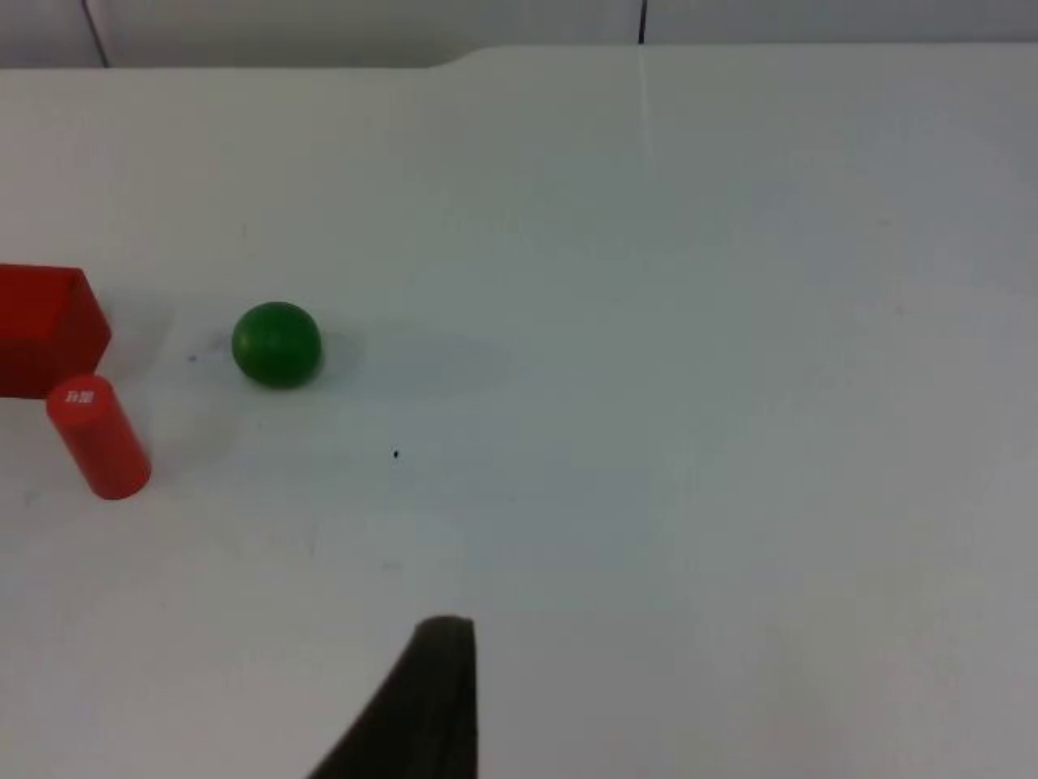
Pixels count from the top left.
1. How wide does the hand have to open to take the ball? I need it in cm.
4.5 cm.
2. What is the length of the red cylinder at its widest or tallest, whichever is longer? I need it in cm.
6.5 cm.
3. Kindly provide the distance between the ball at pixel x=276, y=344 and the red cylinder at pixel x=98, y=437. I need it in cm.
9.7 cm.
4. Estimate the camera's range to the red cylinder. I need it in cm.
44.2 cm.
